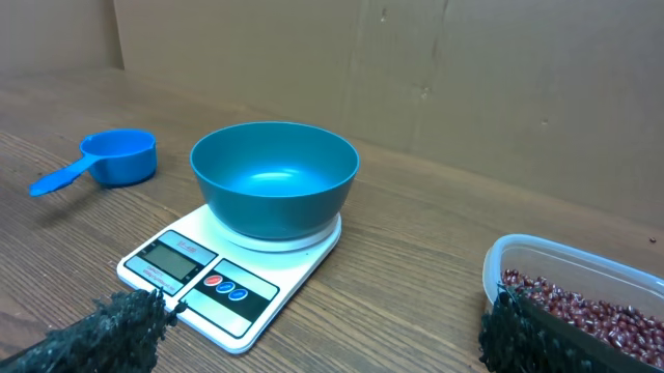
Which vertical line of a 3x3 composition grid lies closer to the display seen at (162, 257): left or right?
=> left
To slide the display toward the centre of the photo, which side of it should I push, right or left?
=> left
